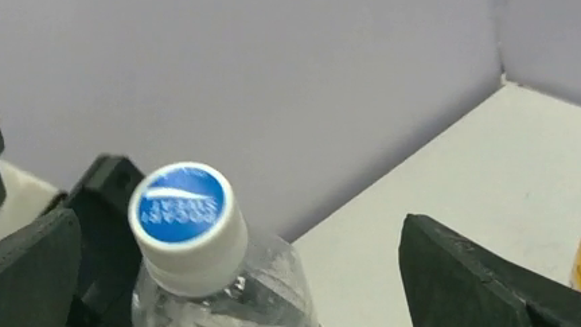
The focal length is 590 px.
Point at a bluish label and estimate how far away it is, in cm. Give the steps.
Location: (180, 199)
Edges: (141, 225), (221, 185)
Size in the image = √((221 - 141)² + (225 - 185)²) = 89 px
Physical size ≈ 2.4 cm
Distance = focal length · physical size / size in the image = 590 · 2.4 / 89 = 15.9 cm
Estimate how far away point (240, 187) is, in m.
0.804
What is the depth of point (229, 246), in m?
0.164
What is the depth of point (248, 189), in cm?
81.2
